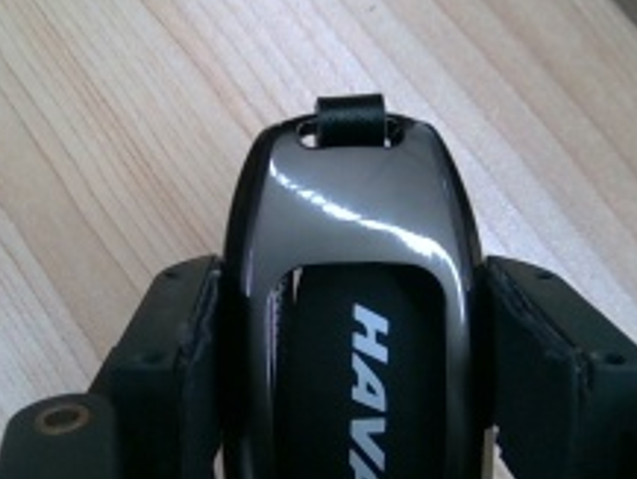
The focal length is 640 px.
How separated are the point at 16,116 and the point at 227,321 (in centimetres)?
12.7

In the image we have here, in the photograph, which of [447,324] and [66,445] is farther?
[447,324]

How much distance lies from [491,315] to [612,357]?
20 mm

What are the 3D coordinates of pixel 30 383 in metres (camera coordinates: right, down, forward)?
(-0.077, 0.038, 0.166)

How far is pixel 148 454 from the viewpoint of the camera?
6.8 cm

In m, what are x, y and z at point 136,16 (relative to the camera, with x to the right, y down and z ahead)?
(-0.052, -0.063, 0.183)

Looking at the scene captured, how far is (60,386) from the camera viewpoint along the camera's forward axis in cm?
16.6

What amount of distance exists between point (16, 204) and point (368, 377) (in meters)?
0.132

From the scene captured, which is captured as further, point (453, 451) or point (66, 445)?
point (453, 451)

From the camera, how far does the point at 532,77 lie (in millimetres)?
175

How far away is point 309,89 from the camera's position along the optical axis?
17.7cm

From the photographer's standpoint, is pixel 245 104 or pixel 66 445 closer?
pixel 66 445

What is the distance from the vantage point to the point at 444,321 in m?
0.083

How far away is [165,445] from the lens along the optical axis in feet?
0.224

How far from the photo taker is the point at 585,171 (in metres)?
0.170

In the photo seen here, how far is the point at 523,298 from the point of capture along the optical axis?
0.083m

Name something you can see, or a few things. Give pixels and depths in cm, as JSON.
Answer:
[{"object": "glossy black car key fob", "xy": [353, 359], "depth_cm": 8.3}]

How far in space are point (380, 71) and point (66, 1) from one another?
93mm
